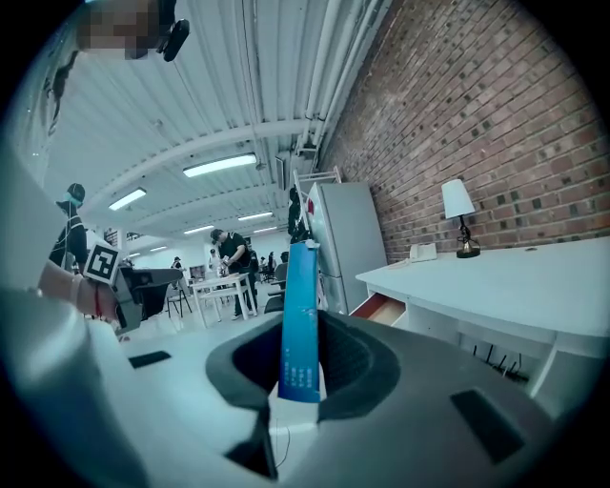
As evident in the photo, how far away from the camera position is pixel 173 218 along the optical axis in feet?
11.623

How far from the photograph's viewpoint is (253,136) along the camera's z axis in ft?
5.632

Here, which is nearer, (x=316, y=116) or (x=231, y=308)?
(x=316, y=116)

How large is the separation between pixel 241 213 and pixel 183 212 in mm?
1718

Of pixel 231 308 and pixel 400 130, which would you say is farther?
pixel 231 308

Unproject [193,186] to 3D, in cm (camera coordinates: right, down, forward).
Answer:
(-251.4, -127.4, 268.3)

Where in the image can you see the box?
(300, 315)

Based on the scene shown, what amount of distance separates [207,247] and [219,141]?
3.642 meters

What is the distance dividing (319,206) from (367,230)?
47.8cm

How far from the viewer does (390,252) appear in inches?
49.29

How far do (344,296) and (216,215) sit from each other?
14.789 feet

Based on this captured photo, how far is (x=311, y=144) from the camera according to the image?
6.554ft

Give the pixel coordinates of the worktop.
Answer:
(515, 276)

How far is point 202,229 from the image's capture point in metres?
4.063

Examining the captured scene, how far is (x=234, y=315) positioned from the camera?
226.0 centimetres

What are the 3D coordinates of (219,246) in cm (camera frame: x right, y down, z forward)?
(-139.3, 7.0, 219.7)

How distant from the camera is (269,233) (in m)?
4.635

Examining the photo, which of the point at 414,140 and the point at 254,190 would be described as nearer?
the point at 414,140

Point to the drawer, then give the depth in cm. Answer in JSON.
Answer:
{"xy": [379, 307], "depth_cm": 75.5}

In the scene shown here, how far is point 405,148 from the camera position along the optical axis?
31.74 inches
